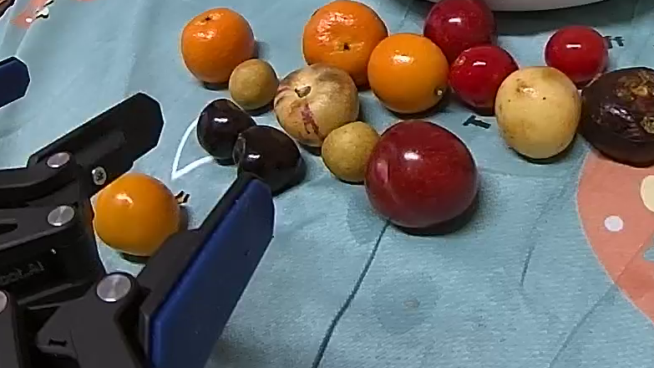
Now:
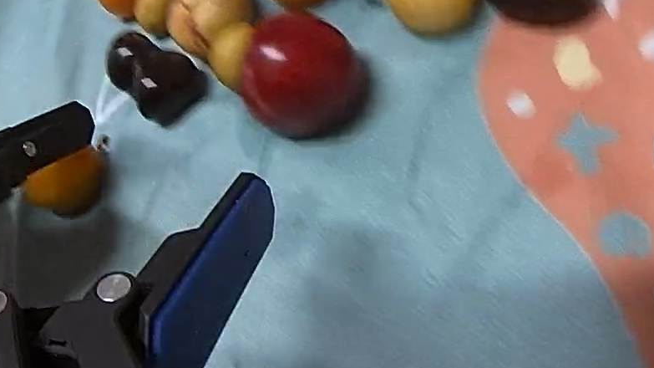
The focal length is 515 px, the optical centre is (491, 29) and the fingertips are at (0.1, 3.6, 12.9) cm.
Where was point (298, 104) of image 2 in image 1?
[428, 205]
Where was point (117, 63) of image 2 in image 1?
[211, 128]
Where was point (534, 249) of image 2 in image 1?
[625, 335]
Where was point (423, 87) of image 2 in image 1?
[529, 201]
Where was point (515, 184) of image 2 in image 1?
[610, 285]
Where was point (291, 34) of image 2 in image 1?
[427, 144]
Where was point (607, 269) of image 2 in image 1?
out of view
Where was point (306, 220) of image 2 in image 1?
[423, 302]
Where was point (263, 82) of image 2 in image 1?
[398, 182]
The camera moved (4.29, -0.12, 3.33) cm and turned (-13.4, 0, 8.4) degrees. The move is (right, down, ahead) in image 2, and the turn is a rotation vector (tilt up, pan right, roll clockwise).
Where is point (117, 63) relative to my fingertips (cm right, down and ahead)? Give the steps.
Same point in image 1: (211, 128)
Lens distortion: too large to triangulate
Estimated depth: about 18.6 cm
Right of the camera: about -16.8 cm
Down from the camera: about 1.5 cm
Offset = (right, down, depth) - fingertips = (-16.8, 1.5, 18.6) - (0.1, 3.6, 12.9) = (-16.9, -2.1, 5.7) cm
Between the fingers? no
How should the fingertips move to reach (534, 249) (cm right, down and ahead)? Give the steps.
Same point in image 1: (625, 335)
Lens distortion: too large to triangulate
Estimated depth: about 12.3 cm
Right of the camera: about 1.1 cm
Down from the camera: about 5.6 cm
Offset = (right, down, depth) - fingertips = (1.1, 5.6, 12.3) - (0.1, 3.6, 12.9) = (1.0, 2.0, -0.6) cm
Between the fingers? maybe
